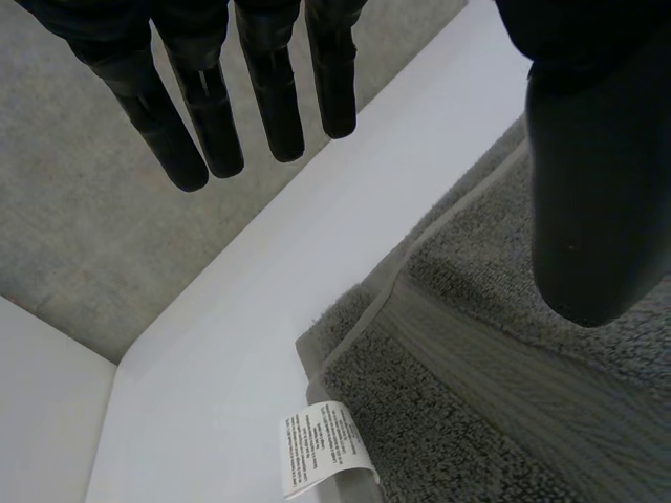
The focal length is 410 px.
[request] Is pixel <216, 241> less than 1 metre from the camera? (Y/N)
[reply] Y.
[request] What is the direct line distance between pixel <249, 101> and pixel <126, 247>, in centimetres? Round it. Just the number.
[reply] 29
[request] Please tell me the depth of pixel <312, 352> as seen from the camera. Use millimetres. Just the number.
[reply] 298
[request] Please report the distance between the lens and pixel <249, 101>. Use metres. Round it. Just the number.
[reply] 0.62
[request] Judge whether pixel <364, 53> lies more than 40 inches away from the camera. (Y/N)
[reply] N.
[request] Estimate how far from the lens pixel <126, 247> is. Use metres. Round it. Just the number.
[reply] 0.62
